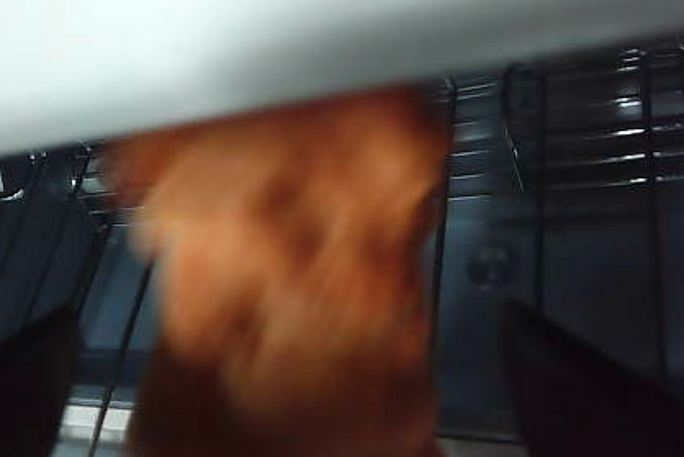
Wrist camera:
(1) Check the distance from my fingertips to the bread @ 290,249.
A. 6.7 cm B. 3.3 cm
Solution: B. 3.3 cm
